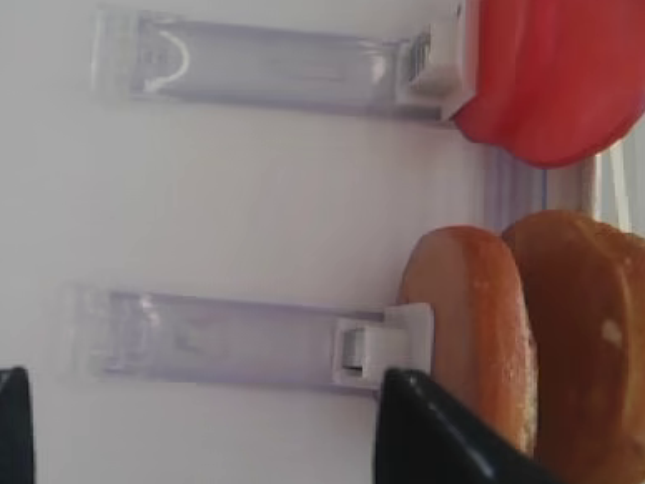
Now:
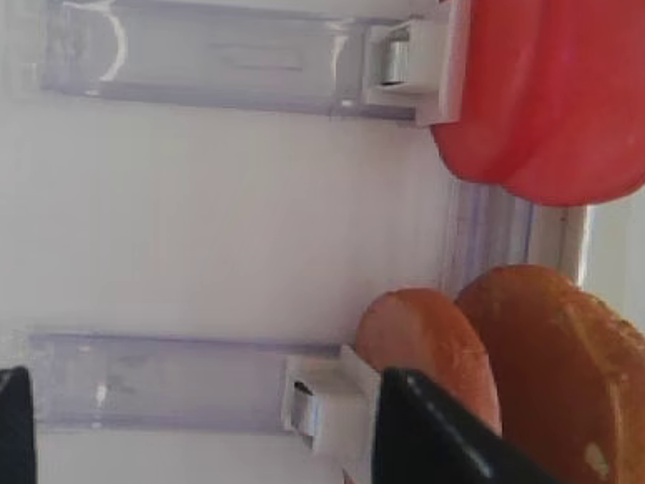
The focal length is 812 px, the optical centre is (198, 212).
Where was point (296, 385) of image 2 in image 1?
[346, 334]
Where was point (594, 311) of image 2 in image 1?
[600, 224]
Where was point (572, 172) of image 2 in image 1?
[573, 126]
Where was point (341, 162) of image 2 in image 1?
[379, 155]
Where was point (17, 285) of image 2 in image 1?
[102, 251]
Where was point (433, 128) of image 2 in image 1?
[455, 117]
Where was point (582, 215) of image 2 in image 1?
[594, 201]
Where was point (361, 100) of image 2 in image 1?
[394, 102]
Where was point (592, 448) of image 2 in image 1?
[607, 324]
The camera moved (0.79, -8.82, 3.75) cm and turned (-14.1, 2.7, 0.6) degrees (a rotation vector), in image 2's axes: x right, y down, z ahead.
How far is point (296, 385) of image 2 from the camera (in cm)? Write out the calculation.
Same point in image 1: (346, 334)
Lens distortion: small
Without the rotation = (346, 334) rotated by (14.1, -2.7, -0.6) degrees = (306, 131)
Disparity in y = 131 − 385 = -254 px
Pixels from centre = 131 − 212 = -81 px
Depth = (focal length × move down − pixels from centre × move ahead) / disparity = (812 × (-8.82) − (-81) × 3.75) / (-254) = (-7161.84 − (-303.75)) / (-254) = -6858.09 / (-254) = 27.0 cm
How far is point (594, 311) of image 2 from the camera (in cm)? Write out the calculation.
Same point in image 1: (600, 224)
Lens distortion: small
Without the rotation = (600, 224) rotated by (14.1, -2.7, -0.6) degrees = (563, 19)
Disparity in y = 19 − 311 = -292 px
Pixels from centre = 19 − 212 = -193 px
Depth = (focal length × move down − pixels from centre × move ahead) / disparity = (812 × (-8.82) − (-193) × 3.75) / (-292) = (-7161.84 − (-723.75)) / (-292) = -6438.09 / (-292) = 22.0 cm
